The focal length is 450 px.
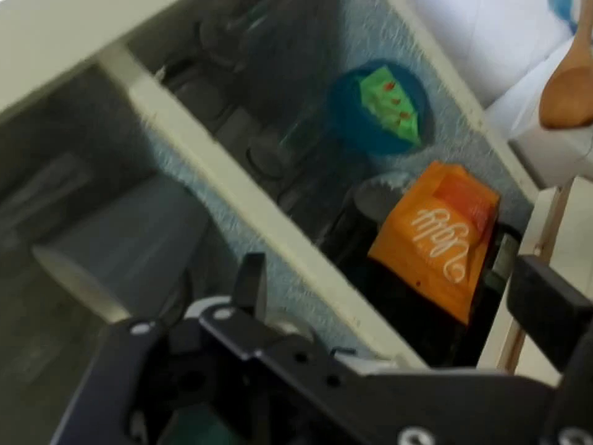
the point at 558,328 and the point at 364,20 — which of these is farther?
the point at 364,20

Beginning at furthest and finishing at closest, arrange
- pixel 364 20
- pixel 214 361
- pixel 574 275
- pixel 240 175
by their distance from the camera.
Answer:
pixel 364 20 → pixel 574 275 → pixel 240 175 → pixel 214 361

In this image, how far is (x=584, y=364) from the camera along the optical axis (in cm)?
8.9

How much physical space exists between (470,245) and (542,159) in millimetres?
198

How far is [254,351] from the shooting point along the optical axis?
9.5 cm

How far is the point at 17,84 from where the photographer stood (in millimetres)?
244

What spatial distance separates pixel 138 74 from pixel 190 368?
227mm

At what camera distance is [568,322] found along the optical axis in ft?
0.410

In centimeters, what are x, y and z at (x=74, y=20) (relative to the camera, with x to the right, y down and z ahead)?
(-13.2, -12.0, 27.0)

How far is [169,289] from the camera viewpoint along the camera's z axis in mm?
306

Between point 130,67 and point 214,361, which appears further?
point 130,67

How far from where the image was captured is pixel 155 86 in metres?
0.291

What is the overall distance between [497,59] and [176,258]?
2.413ft

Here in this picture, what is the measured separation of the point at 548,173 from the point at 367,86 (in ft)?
0.994

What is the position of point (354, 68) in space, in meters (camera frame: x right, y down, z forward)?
(0.069, -0.183, 0.539)

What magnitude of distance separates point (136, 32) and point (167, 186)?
10.1cm

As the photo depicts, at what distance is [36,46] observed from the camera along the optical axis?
0.255m

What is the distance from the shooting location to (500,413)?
0.085 metres

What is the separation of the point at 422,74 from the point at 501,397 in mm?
475

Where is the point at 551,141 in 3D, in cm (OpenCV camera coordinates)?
(32.3, -10.2, 57.2)

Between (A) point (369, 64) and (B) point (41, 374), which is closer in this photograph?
(B) point (41, 374)

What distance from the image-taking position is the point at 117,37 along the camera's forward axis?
277 mm

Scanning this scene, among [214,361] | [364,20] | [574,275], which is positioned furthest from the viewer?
[364,20]
